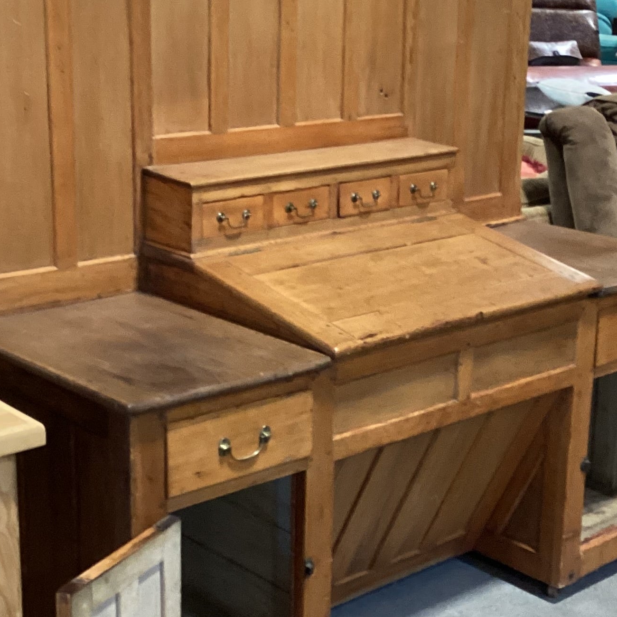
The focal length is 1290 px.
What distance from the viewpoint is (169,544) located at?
2109 millimetres

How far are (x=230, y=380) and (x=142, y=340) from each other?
0.85 feet

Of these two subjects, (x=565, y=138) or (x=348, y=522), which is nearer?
(x=348, y=522)

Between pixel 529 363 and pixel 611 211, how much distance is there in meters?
0.76

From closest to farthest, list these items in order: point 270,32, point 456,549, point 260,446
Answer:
point 260,446, point 270,32, point 456,549

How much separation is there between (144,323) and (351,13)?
0.87 m

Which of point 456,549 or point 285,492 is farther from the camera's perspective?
point 456,549

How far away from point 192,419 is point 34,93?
0.71m

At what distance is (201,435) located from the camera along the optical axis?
7.03 ft

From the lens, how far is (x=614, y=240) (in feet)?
10.5

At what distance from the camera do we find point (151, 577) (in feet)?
6.82

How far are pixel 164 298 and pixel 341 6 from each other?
2.50 ft

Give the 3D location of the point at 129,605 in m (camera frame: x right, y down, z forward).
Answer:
(-0.28, 0.47, 2.03)

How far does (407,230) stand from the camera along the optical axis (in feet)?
9.11

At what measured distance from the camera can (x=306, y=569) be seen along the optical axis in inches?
94.3

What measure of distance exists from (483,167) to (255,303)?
3.38 feet

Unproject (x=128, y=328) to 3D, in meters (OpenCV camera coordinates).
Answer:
(-0.33, 0.04, 2.40)

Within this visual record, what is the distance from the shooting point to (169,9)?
8.33 ft

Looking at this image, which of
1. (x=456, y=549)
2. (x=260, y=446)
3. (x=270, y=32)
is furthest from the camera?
(x=456, y=549)

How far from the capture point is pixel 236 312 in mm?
2422

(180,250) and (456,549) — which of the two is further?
(456,549)

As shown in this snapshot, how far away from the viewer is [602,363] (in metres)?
2.91

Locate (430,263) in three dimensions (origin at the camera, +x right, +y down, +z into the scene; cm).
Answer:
(25, -9, 266)
